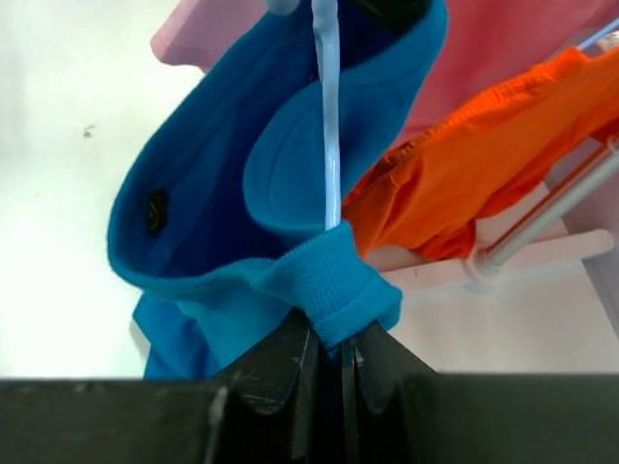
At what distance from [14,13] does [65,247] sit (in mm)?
330

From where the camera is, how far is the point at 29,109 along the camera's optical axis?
581 mm

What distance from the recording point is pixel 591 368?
1.869 ft

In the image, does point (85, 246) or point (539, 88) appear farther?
point (85, 246)

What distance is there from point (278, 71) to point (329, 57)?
0.038 m

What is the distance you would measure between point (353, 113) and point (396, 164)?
0.131 metres

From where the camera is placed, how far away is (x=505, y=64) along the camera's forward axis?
0.576 meters

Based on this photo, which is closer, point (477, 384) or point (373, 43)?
point (477, 384)

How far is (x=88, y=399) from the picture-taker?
34mm

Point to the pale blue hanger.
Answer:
[325,79]

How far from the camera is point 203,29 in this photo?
371mm

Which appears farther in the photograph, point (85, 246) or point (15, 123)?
point (15, 123)

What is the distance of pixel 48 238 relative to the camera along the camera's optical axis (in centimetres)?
52.5

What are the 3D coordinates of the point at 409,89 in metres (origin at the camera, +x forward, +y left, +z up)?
(0.166, -0.034, 0.048)

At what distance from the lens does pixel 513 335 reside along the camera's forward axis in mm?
570

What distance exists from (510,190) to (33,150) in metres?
0.543

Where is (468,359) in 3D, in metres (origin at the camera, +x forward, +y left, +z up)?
(0.549, -0.178, -0.142)

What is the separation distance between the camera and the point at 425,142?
10.93 inches
